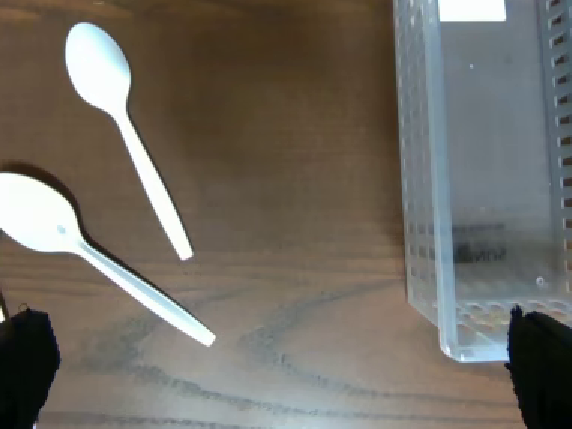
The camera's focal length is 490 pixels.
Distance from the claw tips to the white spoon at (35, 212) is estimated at 25 centimeters.
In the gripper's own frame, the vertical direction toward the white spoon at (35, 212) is down.
